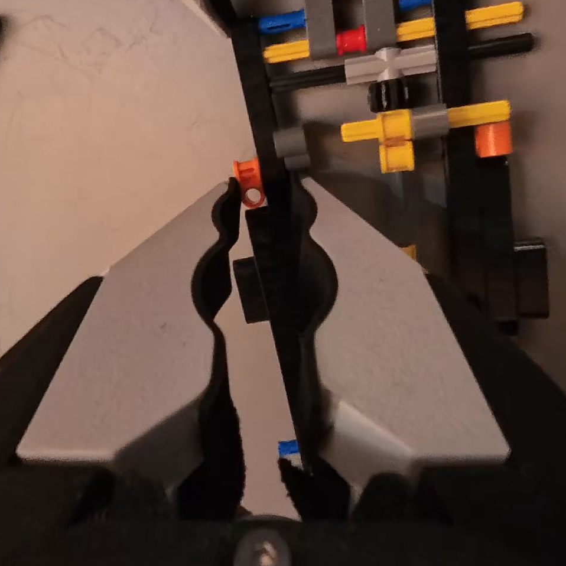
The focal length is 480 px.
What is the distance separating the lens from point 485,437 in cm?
6.9

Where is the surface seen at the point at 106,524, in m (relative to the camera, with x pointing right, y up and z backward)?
(-0.020, -0.026, -0.055)

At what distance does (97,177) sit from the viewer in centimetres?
17.4

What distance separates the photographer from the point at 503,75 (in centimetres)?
12.7

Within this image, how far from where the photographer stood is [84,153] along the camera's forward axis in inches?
6.77

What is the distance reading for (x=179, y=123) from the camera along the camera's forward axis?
15.8 centimetres

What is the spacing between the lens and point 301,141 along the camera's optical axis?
11.9 centimetres

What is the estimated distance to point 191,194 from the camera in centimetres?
16.7

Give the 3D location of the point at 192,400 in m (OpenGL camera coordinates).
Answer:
(-0.014, -0.016, -0.072)

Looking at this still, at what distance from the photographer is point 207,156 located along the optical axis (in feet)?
0.524

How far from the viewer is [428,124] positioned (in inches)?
4.60
